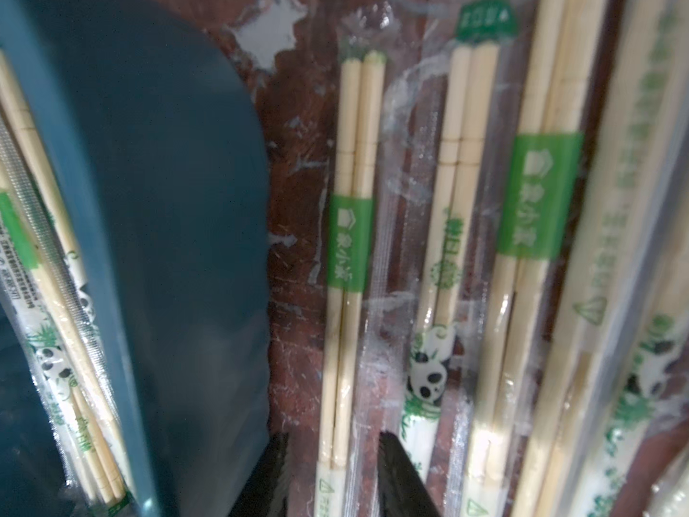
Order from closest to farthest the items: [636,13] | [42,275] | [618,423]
[636,13], [618,423], [42,275]

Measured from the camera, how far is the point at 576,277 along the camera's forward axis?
80mm

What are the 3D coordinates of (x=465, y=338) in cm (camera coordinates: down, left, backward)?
(2.2, -3.6, -9.7)

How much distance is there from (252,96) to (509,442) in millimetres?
125

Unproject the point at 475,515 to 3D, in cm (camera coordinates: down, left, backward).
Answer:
(8.1, -4.4, -11.1)

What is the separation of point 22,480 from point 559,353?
0.257 metres

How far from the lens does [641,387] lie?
0.267 ft

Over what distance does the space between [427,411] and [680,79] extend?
9.4 cm

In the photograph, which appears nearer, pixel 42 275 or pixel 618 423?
pixel 618 423

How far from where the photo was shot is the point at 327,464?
127 mm

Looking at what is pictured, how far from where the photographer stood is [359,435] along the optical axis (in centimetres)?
12.2

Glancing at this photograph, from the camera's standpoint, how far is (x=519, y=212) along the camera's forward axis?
7.8 cm

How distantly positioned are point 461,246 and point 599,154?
0.033 metres

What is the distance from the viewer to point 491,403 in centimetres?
9.8

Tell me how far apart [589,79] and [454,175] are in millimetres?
31

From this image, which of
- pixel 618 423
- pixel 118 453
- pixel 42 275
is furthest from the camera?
pixel 118 453

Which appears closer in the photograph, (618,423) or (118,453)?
(618,423)

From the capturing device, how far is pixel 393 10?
0.255 feet

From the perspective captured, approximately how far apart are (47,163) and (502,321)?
0.511ft

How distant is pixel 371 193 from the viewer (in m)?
0.090

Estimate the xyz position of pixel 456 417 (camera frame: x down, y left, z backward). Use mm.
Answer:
(49, -37, -108)

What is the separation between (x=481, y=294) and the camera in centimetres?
9.2
